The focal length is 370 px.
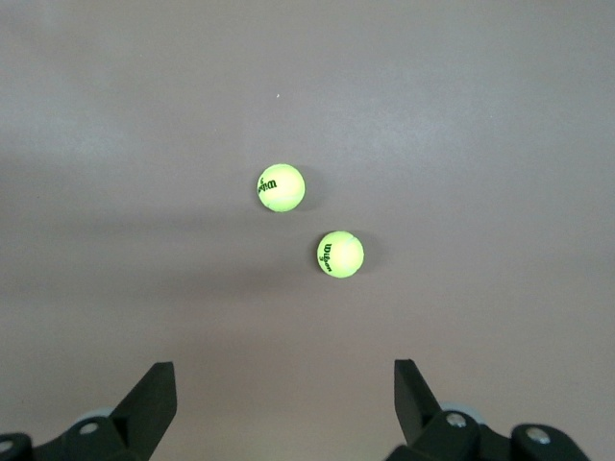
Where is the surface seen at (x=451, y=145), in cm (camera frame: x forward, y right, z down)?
(55.2, 21.1, -12.9)

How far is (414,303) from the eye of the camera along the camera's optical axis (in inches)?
23.41

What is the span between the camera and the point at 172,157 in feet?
1.86

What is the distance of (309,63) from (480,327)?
49.0cm

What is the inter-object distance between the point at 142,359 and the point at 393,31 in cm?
65.1

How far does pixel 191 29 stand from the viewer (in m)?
0.54

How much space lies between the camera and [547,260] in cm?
57.7

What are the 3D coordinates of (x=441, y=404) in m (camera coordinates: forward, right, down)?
(0.624, 0.223, 0.292)

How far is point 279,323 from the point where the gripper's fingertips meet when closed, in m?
0.45

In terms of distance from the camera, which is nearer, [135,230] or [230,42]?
[230,42]

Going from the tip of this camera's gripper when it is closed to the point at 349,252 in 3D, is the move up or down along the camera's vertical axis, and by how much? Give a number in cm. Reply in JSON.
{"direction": "up", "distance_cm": 3.2}

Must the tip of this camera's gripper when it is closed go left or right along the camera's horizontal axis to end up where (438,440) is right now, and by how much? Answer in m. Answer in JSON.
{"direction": "right", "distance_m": 0.045}

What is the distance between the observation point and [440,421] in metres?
0.10

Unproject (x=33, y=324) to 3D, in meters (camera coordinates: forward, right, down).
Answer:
(0.618, -0.464, 0.155)

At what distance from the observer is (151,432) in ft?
0.41

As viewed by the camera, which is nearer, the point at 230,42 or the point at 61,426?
the point at 230,42

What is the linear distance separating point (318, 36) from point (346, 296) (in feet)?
1.29

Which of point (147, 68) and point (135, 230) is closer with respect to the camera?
point (147, 68)

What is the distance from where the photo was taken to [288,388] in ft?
2.05

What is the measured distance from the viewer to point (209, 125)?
0.56 m

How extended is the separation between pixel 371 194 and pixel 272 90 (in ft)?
0.70

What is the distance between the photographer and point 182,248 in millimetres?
590

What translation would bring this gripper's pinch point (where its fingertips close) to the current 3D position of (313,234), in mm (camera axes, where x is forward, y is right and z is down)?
(417, 17, -55)

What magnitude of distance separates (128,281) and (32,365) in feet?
0.77

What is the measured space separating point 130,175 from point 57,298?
0.24 meters
